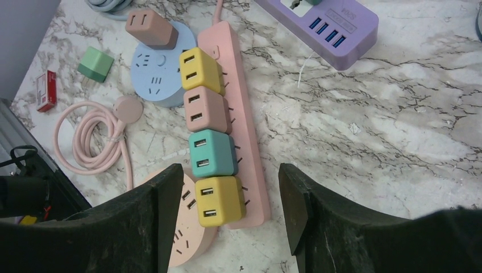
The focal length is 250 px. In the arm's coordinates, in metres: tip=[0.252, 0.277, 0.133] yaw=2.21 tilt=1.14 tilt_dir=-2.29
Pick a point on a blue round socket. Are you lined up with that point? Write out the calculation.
Blue round socket: pixel (154, 65)
Spot straight below the gripper: (283, 178)
Gap right in the picture: about -0.152 m
Gap up in the picture: about 0.146 m
Picture right, in the arm's axes = (cos(yaw), sin(yaw)) = (cos(2.21), sin(2.21)) = (-0.597, 0.803)
Picture up, in the arm's axes = (-sin(yaw), cos(yaw)) = (-0.803, -0.597)
Move = gap right * picture right + gap up * picture up = -0.152 * (-0.597, 0.803) + 0.146 * (-0.803, -0.597) = (-0.026, -0.209) m
Goal = tip + move = (0.252, 0.277) + (-0.026, -0.209) = (0.226, 0.068) m
Length of the move = sqrt((-0.026)^2 + (-0.209)^2) = 0.211 m
Lined up (within 0.02 m)? 0.211 >= 0.02, so no
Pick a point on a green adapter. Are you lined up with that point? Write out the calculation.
Green adapter: pixel (96, 62)
Spot straight below the gripper: (283, 178)
Gap right in the picture: about -0.277 m
Gap up in the picture: about 0.184 m
Picture right, in the arm's axes = (cos(yaw), sin(yaw)) = (cos(2.21), sin(2.21)) = (-0.597, 0.803)
Picture up, in the arm's axes = (-sin(yaw), cos(yaw)) = (-0.803, -0.597)
Move = gap right * picture right + gap up * picture up = -0.277 * (-0.597, 0.803) + 0.184 * (-0.803, -0.597) = (0.018, -0.332) m
Goal = tip + move = (0.252, 0.277) + (0.018, -0.332) = (0.270, -0.055) m
Length of the move = sqrt(0.018^2 + (-0.332)^2) = 0.332 m
Lined up (within 0.02 m)? 0.332 >= 0.02, so no
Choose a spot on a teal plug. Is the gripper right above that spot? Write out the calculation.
Teal plug: pixel (211, 144)
Spot straight below the gripper: (283, 178)
Gap right in the picture: about -0.042 m
Gap up in the picture: about 0.026 m
Picture right, in the arm's axes = (cos(yaw), sin(yaw)) = (cos(2.21), sin(2.21)) = (-0.597, 0.803)
Picture up, in the arm's axes = (-sin(yaw), cos(yaw)) = (-0.803, -0.597)
Move = gap right * picture right + gap up * picture up = -0.042 * (-0.597, 0.803) + 0.026 * (-0.803, -0.597) = (0.004, -0.049) m
Goal = tip + move = (0.252, 0.277) + (0.004, -0.049) = (0.256, 0.228) m
Length of the move = sqrt(0.004^2 + (-0.049)^2) = 0.049 m
Lined up (within 0.02 m)? 0.049 >= 0.02, so no
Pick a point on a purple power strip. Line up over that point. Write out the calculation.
Purple power strip: pixel (335, 25)
Spot straight below the gripper: (283, 178)
Gap right in the picture: about 0.066 m
Gap up in the picture: about 0.136 m
Picture right, in the arm's axes = (cos(yaw), sin(yaw)) = (cos(2.21), sin(2.21)) = (-0.597, 0.803)
Picture up, in the arm's axes = (-sin(yaw), cos(yaw)) = (-0.803, -0.597)
Move = gap right * picture right + gap up * picture up = 0.066 * (-0.597, 0.803) + 0.136 * (-0.803, -0.597) = (-0.149, -0.028) m
Goal = tip + move = (0.252, 0.277) + (-0.149, -0.028) = (0.103, 0.249) m
Length of the move = sqrt((-0.149)^2 + (-0.028)^2) = 0.152 m
Lined up already (within 0.02 m)? 0.152 >= 0.02, so no
